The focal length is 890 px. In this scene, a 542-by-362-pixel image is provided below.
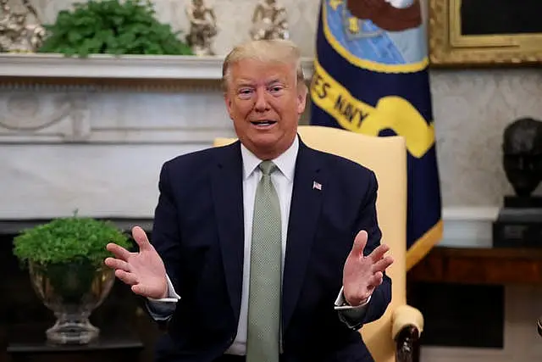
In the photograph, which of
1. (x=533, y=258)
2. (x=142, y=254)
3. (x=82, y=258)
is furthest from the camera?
(x=533, y=258)

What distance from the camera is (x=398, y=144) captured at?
116 inches

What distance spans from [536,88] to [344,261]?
2.14 metres

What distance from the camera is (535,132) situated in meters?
3.65

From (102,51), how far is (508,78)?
181cm

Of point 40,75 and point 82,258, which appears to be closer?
point 82,258

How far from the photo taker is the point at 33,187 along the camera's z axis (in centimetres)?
391

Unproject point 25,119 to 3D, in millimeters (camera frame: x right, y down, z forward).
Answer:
(-1066, -269, 3869)

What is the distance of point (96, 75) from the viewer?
3.71 meters

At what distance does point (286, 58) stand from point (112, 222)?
1.79 metres

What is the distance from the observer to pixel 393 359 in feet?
9.13

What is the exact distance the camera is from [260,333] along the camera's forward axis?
221 cm

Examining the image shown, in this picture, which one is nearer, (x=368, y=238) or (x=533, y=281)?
(x=368, y=238)

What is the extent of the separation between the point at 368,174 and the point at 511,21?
6.13ft

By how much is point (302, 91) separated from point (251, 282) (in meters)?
0.51

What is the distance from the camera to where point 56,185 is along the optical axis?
3.92m

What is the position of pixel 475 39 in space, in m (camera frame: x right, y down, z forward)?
(0.90, -0.62, 3.93)

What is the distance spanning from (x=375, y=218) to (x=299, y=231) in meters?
0.24

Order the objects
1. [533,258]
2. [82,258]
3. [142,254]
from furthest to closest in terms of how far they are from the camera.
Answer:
[533,258], [82,258], [142,254]

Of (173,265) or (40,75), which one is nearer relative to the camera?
(173,265)

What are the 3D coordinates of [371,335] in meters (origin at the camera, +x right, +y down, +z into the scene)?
(0.31, 0.48, 2.79)

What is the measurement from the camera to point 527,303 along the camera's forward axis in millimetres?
4102

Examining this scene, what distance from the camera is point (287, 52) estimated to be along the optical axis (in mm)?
2232
